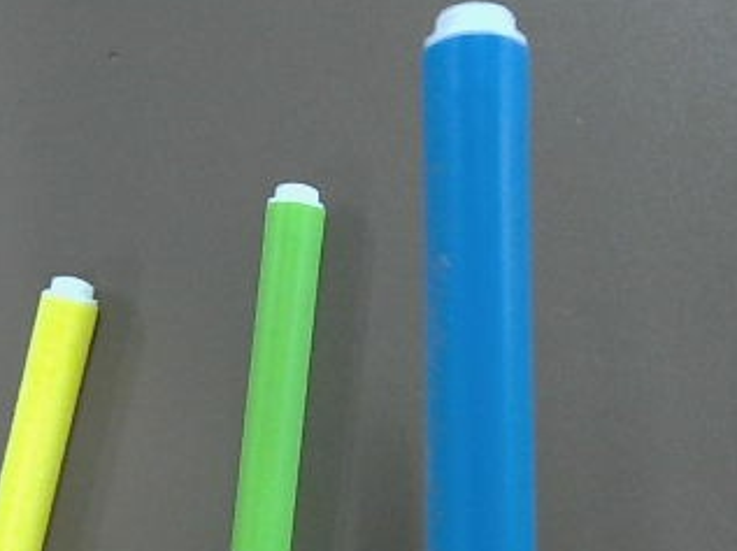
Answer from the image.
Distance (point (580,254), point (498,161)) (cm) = 14.0
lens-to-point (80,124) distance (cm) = 31.4
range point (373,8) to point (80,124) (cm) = 9.2
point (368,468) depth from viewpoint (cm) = 28.4
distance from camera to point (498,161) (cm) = 14.8
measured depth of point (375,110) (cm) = 29.8
